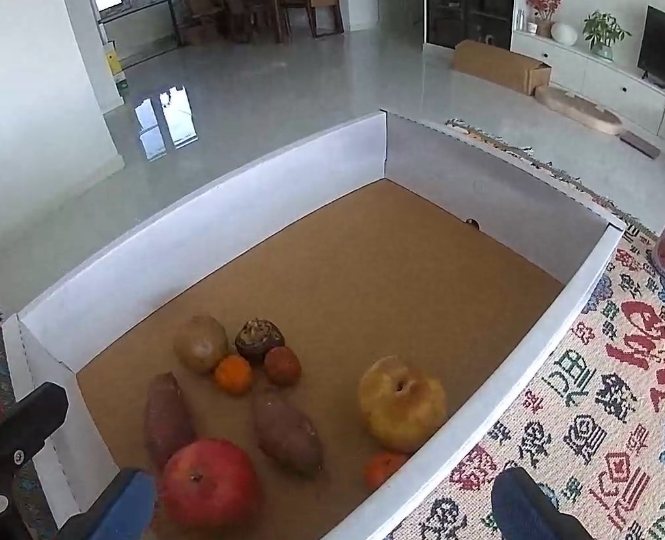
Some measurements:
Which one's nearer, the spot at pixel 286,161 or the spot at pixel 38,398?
spot at pixel 38,398
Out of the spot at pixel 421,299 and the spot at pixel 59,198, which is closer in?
spot at pixel 421,299
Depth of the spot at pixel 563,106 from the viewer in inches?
81.4
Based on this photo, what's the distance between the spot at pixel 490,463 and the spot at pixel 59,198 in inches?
80.8
